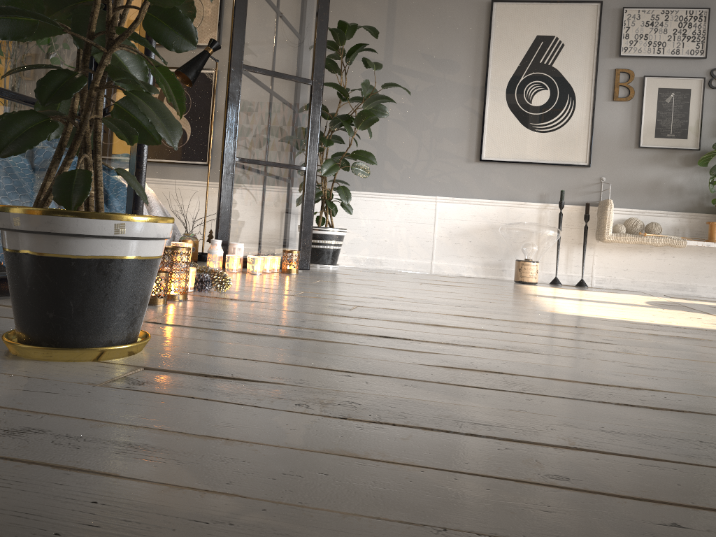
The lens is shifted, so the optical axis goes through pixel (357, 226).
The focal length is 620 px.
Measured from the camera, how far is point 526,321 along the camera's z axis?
91.3 inches

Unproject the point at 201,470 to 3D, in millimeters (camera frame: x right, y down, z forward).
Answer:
(-187, 290, 736)

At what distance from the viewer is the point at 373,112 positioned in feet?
14.3

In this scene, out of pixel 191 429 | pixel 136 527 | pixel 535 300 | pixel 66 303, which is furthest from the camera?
pixel 535 300

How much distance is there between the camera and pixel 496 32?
472 centimetres

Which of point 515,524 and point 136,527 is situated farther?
point 515,524

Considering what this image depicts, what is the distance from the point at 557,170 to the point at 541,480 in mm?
4133

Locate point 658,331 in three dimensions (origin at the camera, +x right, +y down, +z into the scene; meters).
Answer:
(1.14, 0.40, 2.35)

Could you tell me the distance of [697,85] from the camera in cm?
447

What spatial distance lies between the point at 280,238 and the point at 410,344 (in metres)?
2.30

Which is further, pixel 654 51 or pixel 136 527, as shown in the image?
pixel 654 51

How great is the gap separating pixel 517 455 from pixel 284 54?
3.36 m

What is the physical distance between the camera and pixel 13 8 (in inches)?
43.7

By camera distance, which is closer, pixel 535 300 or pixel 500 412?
pixel 500 412

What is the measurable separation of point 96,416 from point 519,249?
12.3 ft

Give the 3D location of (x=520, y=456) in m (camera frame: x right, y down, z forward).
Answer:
(0.23, 0.32, 0.86)

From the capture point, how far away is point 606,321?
254cm

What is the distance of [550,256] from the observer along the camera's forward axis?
4.65 meters

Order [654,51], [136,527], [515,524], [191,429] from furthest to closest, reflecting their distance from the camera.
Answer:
[654,51] > [191,429] > [515,524] > [136,527]

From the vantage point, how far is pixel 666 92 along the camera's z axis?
4502 mm

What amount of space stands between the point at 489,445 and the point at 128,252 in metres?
0.78

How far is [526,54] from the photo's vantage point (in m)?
4.68

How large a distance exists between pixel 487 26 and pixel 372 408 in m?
4.27
